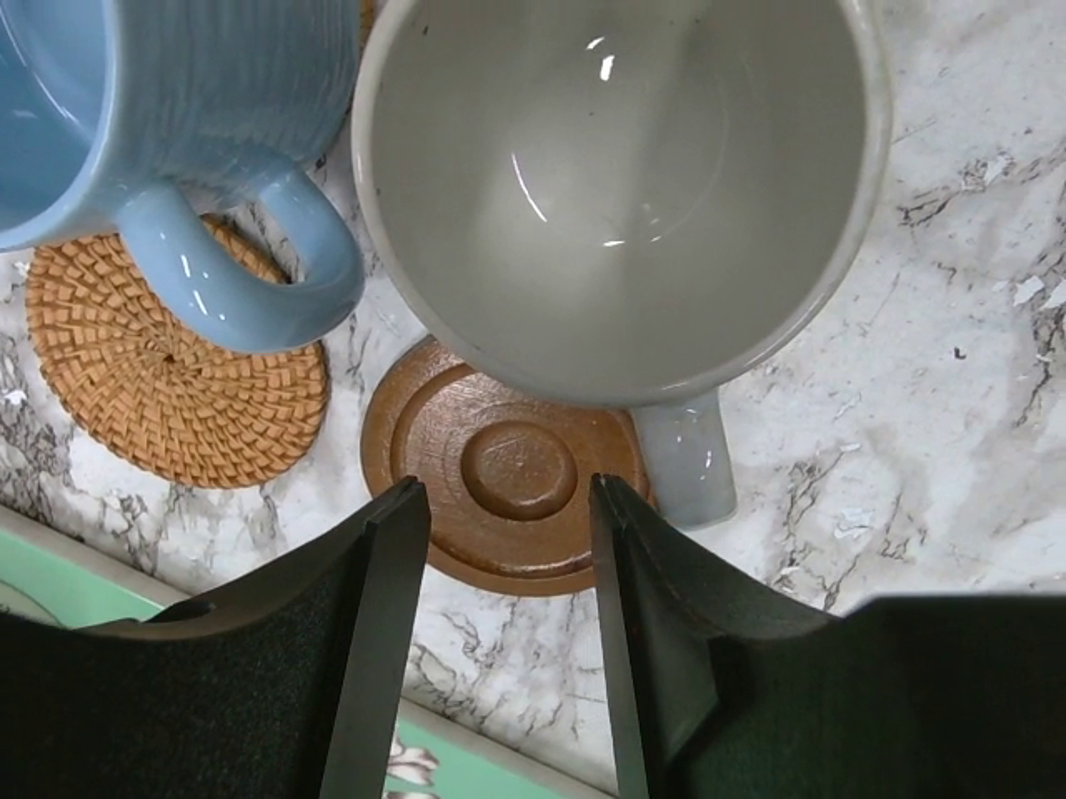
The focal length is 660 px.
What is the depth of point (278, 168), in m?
0.162
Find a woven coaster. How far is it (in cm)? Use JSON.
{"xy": [167, 358], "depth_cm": 22.5}
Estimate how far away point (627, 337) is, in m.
0.126
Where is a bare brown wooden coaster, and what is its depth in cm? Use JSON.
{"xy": [500, 483], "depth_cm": 23.1}
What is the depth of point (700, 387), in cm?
10.9
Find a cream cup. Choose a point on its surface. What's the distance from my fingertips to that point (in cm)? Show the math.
Where the fingertips would meet: at (507, 489), depth ≈ 14.9 cm
Cream cup: at (617, 183), depth ≈ 17.8 cm
Ahead = object depth - fingertip depth = 17.8 - 14.9 = 2.9 cm
Right of the fingertips ≈ 2.8 cm
Down from the fingertips ≈ -8.0 cm
Total distance = √(ahead² + right² + down²) = √(2.9² + 2.8² + (-8.0)²) = 9.0 cm
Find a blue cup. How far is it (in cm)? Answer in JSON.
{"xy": [150, 117], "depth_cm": 10.8}
